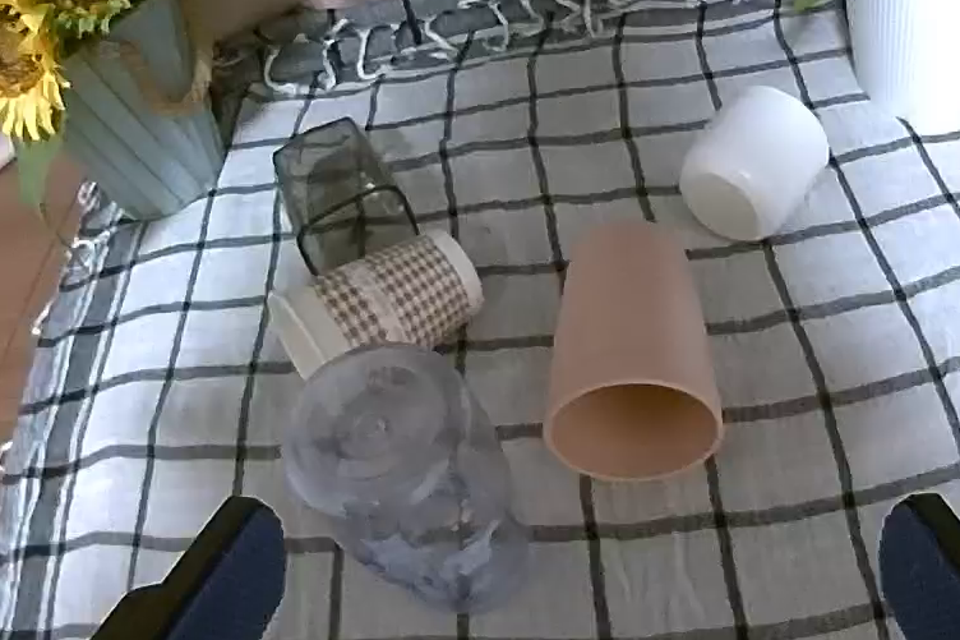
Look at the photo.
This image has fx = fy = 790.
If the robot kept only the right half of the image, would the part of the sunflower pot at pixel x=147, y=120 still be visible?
no
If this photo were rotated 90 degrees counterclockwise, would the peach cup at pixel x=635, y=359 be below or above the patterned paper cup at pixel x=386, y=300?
above
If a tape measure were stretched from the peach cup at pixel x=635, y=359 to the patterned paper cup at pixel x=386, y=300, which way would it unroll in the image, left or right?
left
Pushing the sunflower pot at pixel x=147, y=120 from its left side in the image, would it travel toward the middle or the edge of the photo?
the middle
